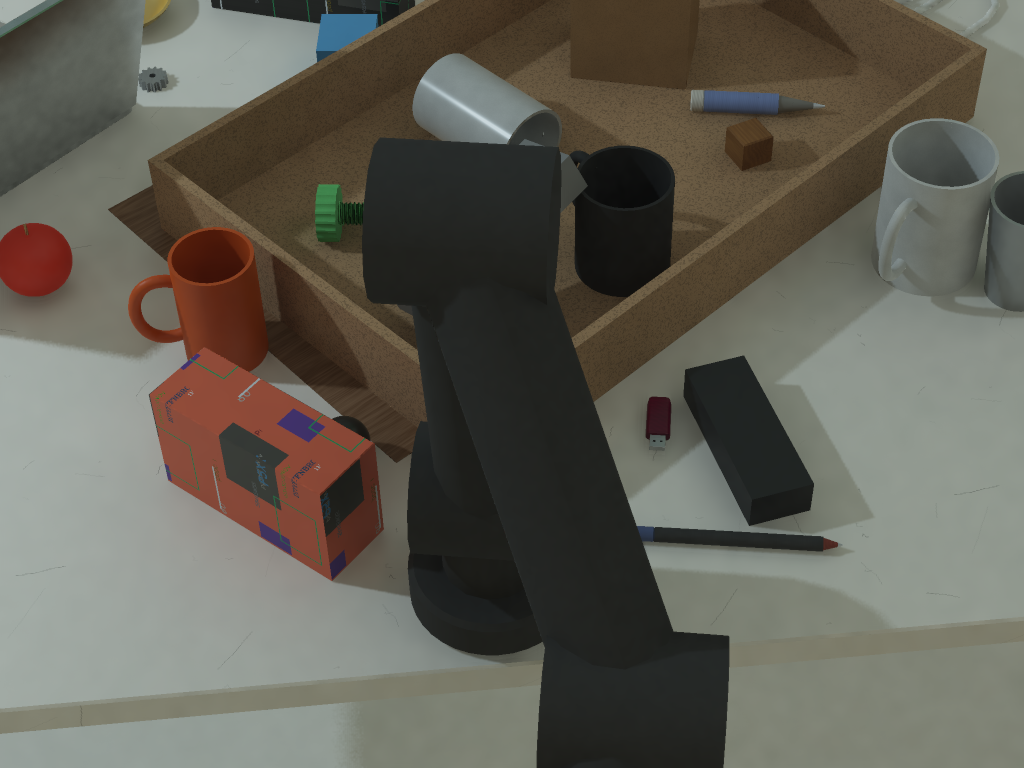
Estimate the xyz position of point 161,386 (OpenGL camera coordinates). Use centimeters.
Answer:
(-25.1, -0.2, -137.8)

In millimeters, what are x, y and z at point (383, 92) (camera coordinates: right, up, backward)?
(-116, 263, -1738)

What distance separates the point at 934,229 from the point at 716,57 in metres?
0.35

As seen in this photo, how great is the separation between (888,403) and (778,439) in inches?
4.56

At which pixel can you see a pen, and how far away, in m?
[736, 539], 1.384 m

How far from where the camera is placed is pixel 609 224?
1.51 meters

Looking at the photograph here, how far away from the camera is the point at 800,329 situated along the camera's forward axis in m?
1.54

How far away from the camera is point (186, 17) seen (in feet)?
6.05

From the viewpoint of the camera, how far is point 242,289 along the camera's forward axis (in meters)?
1.46

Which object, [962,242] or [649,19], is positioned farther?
[649,19]

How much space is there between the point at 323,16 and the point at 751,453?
624 millimetres

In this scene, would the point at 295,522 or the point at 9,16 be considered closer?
the point at 295,522

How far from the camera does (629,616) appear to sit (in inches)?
39.97

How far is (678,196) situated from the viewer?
1647 mm

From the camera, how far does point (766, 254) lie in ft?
5.15

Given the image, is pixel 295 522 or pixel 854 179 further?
pixel 854 179

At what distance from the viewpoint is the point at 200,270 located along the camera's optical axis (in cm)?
150.9

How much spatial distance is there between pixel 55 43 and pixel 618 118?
0.49 metres
